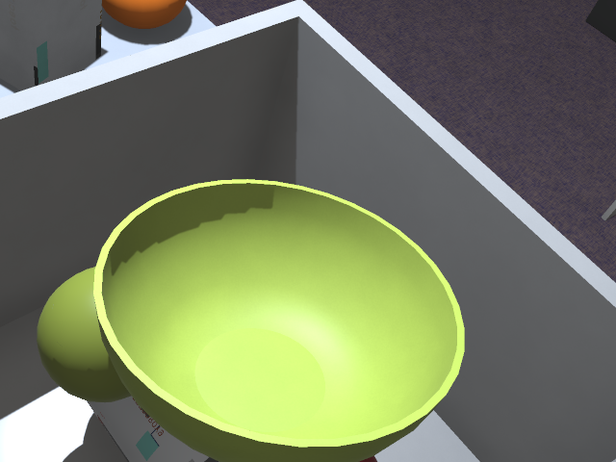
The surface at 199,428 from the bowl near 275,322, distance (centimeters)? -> 11.7cm
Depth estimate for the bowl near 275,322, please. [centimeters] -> 36.2cm
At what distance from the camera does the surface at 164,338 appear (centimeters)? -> 33.2cm
